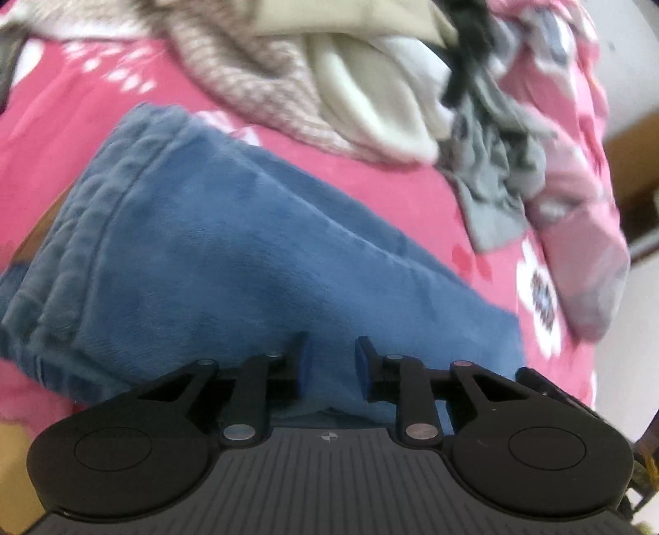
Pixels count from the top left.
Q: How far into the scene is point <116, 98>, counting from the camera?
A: 16.0 centimetres.
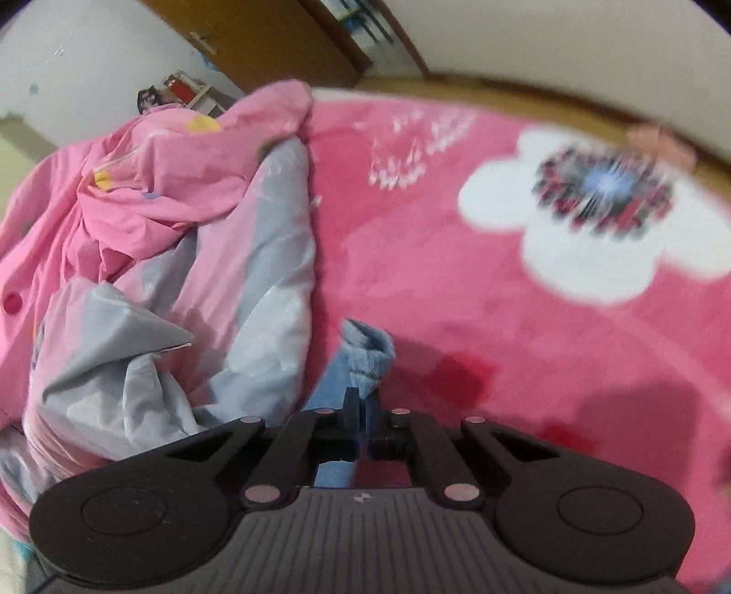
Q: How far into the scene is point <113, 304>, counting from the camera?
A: 23.2 centimetres.
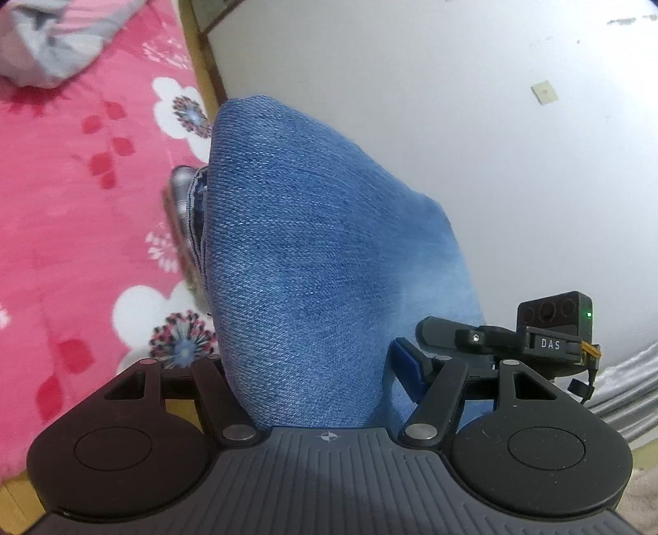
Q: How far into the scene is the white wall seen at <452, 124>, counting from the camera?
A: 100.2 centimetres.
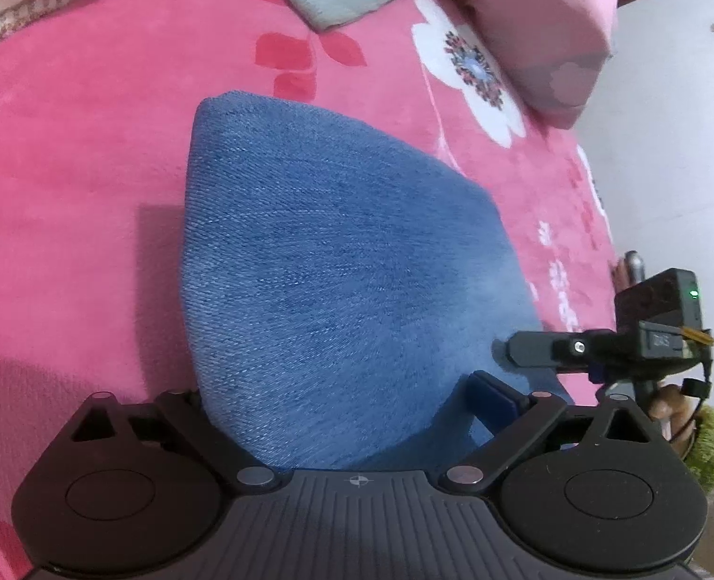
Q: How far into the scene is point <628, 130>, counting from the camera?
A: 121.3 centimetres.
